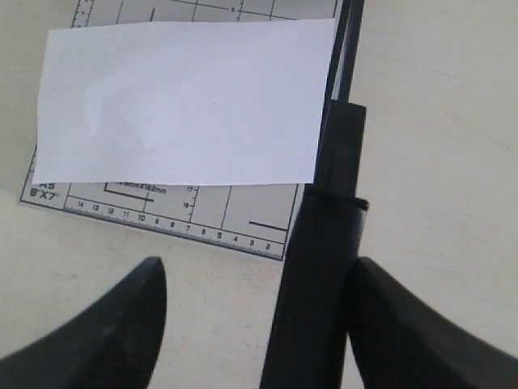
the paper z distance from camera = 10 in
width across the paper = 4 in
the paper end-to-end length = 7 in
